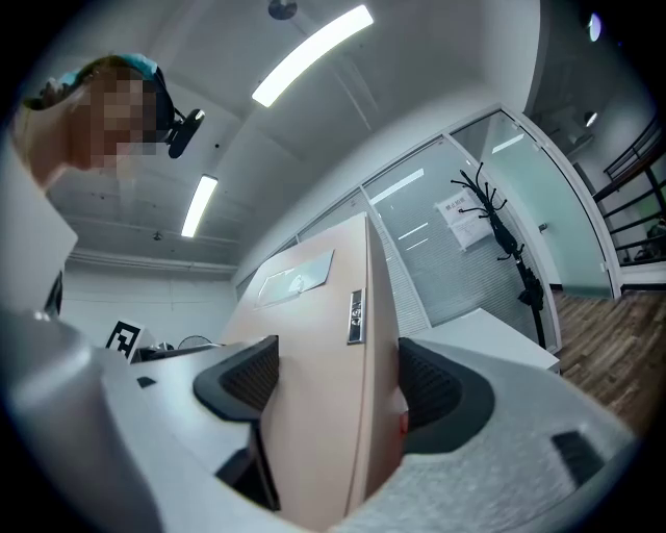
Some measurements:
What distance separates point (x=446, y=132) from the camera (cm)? 112.1 centimetres
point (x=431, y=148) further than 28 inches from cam Yes
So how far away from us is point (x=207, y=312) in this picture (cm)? 241.1 centimetres
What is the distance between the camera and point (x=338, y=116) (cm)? 180.5 centimetres
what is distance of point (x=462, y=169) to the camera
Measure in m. 1.078 metres
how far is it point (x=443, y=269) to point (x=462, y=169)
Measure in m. 0.960 metres
